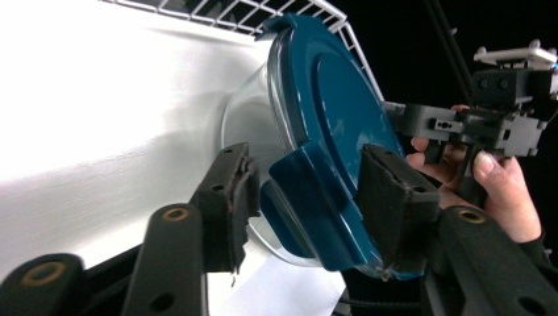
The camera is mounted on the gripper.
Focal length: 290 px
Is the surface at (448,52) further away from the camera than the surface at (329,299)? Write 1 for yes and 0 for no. 1
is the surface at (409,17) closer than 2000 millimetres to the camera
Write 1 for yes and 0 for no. 1
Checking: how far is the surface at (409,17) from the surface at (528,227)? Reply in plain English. Around 958 millimetres, point to point.
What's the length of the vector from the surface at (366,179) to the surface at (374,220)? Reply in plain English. Estimated: 14 millimetres.
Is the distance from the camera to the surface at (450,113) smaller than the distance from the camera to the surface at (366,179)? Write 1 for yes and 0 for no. 0
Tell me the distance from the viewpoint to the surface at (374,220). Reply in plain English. It's 91 millimetres away.
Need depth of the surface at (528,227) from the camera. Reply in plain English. Depth: 258 millimetres.
